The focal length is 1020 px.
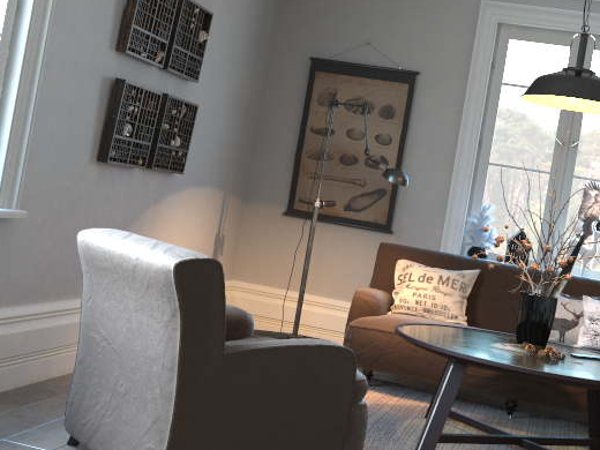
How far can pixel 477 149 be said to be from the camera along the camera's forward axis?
695cm

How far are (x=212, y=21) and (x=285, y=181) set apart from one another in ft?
5.04

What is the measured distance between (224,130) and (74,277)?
1979 mm

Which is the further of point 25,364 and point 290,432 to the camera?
point 25,364

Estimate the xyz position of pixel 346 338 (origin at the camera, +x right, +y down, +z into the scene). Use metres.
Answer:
(0.27, 0.64, 5.86)

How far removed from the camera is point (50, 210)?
462 cm

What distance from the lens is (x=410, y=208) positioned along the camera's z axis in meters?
7.04

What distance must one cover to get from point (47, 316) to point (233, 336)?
3.75ft

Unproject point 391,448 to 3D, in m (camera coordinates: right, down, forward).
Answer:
(0.40, 0.97, 4.50)

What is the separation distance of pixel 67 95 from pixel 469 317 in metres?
2.91

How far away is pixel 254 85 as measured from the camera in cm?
708

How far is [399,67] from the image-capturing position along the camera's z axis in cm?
703

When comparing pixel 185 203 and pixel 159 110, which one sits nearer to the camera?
pixel 159 110

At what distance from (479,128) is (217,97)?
71.6 inches

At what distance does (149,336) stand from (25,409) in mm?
1142

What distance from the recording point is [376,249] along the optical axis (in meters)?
7.10

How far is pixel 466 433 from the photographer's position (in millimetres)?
5068

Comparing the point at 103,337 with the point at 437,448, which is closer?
the point at 103,337

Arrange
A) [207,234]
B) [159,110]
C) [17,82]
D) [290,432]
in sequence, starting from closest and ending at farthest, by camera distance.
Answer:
[290,432] → [17,82] → [159,110] → [207,234]

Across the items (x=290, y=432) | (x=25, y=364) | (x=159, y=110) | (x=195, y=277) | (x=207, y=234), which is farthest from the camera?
(x=207, y=234)

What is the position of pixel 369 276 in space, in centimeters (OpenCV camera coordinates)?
(49, 35, 711)

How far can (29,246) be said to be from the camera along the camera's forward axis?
177 inches

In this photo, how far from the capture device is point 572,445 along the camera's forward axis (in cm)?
497
